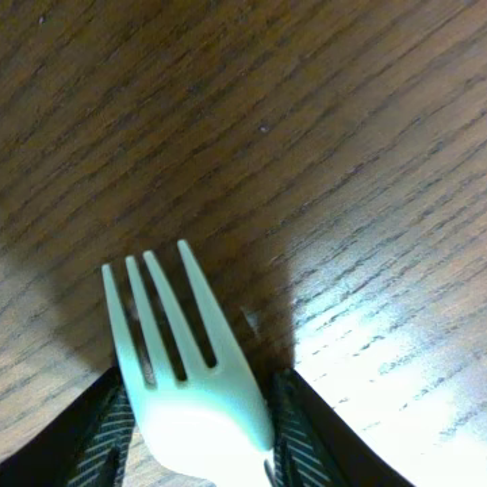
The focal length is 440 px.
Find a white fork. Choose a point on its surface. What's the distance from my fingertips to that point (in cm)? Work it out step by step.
Where the fingertips would meet: at (199, 402), depth ≈ 9.5 cm
White fork: at (202, 420), depth ≈ 8.6 cm
Forward = object depth − fingertip depth = 8.6 − 9.5 = -0.9 cm
Right of the fingertips ≈ 0.1 cm
Down from the fingertips ≈ 0.0 cm
Distance = √(forward² + right² + down²) = √((-0.9)² + 0.1² + 0.0²) = 0.9 cm
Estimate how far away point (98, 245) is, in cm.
8.2
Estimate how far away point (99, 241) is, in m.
0.08
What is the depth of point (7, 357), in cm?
9.4
